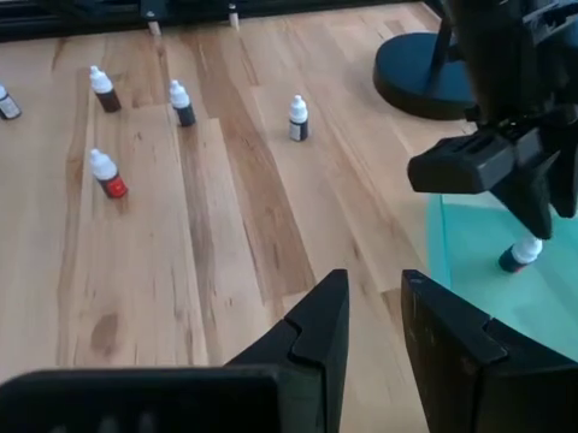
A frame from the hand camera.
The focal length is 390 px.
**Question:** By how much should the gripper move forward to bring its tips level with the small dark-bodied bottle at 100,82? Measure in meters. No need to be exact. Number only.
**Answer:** 0.33

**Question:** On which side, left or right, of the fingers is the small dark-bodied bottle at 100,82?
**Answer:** left

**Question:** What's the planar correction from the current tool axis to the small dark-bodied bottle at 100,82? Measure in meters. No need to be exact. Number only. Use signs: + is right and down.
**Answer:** [-0.26, -0.05]

